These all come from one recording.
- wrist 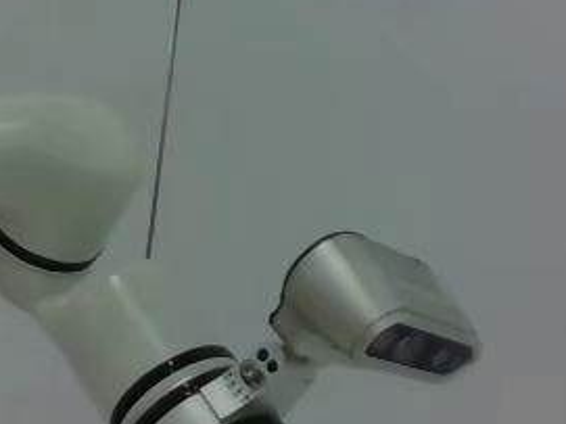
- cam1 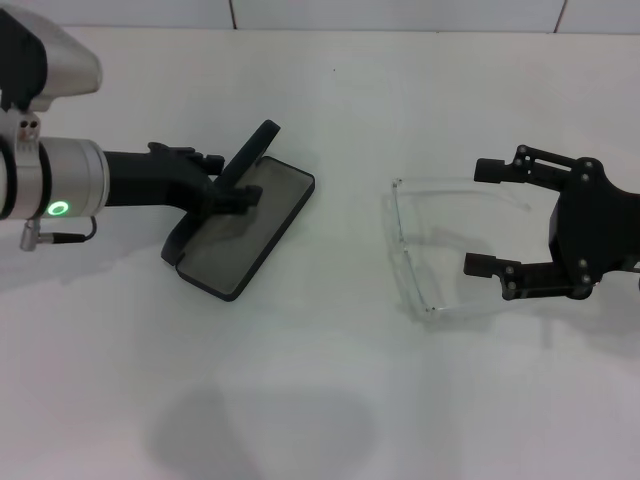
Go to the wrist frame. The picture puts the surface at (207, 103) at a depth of 80 cm.
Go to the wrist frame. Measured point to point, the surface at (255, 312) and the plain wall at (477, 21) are 24 cm apart.
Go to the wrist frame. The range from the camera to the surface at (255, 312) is 82 cm.
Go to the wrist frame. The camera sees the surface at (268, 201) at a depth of 81 cm.
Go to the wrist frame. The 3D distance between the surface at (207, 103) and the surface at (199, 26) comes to 5 cm.
